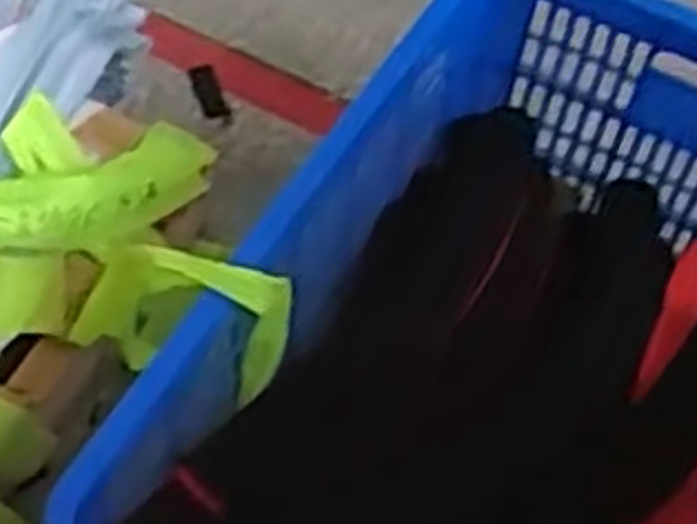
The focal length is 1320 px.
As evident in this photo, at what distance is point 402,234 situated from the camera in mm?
1276

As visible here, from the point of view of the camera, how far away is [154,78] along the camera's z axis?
1364 millimetres

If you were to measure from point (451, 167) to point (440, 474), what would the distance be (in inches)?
12.20

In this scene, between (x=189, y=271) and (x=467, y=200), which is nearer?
(x=189, y=271)

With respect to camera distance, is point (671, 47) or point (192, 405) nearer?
point (192, 405)

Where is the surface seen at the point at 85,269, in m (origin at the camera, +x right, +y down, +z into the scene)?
(-0.227, 0.006, 1.125)

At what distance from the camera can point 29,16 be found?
106.0cm

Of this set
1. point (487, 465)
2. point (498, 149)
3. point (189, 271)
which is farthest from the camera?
point (498, 149)

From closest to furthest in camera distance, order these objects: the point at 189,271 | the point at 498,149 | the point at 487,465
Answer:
the point at 189,271 → the point at 487,465 → the point at 498,149

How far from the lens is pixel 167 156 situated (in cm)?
117.8

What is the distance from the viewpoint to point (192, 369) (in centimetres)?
87.8

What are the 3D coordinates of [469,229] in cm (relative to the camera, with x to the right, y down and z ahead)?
(11.2, -2.9, 125.9)

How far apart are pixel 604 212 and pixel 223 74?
1.406 ft

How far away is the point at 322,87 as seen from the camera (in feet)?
4.559

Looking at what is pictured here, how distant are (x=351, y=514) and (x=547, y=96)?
0.398 metres

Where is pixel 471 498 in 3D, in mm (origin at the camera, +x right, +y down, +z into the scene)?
(98, 189, 1057)

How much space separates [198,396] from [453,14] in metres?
0.409

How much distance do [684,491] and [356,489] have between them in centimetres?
25.4

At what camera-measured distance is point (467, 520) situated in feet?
3.465

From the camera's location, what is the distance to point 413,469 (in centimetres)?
107.1

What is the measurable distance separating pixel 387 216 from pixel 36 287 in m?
0.352

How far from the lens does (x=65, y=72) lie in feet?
3.912
